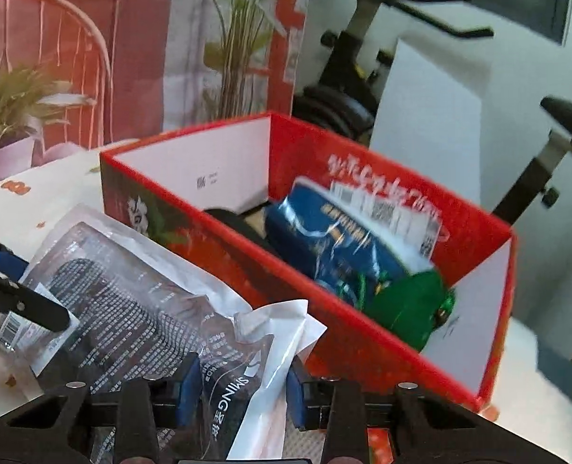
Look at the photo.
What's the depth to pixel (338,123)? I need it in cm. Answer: 95.3 centimeters.
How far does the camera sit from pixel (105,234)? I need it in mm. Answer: 210 millimeters.
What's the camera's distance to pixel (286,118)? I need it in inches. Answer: 15.8 inches.
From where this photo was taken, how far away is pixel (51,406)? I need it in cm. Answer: 6.9 centimeters.
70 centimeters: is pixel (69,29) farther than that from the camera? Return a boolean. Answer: False
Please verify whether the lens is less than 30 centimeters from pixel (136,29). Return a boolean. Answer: False
